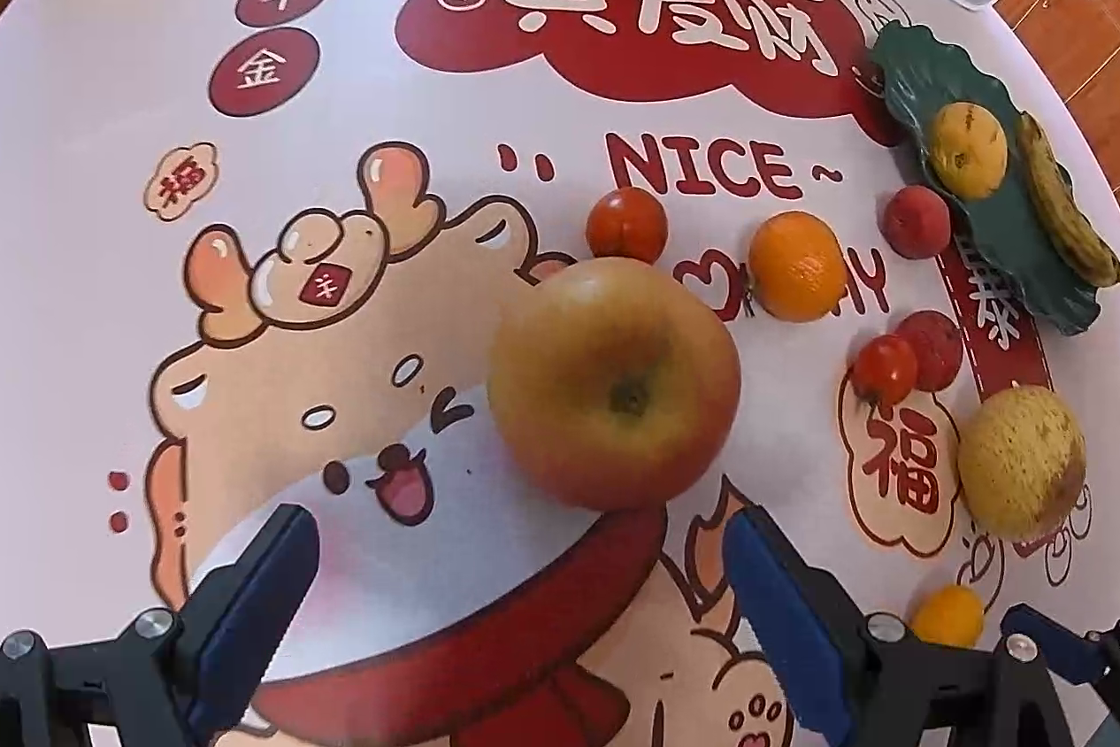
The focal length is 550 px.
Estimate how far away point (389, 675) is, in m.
0.14
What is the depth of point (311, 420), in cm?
16.1
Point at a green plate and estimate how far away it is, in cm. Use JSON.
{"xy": [927, 73], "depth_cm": 25.2}
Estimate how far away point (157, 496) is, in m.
0.15
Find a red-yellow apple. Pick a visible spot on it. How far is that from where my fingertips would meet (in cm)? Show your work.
Where the fingertips would meet: at (513, 506), depth ≈ 13.1 cm
Red-yellow apple: at (613, 377), depth ≈ 12.0 cm
Ahead = object depth − fingertip depth = 12.0 − 13.1 = -1.1 cm
Right of the fingertips ≈ 2.2 cm
Down from the fingertips ≈ -3.2 cm
Straight-line distance = √(ahead² + right² + down²) = √((-1.1)² + 2.2² + (-3.2)²) = 4.0 cm
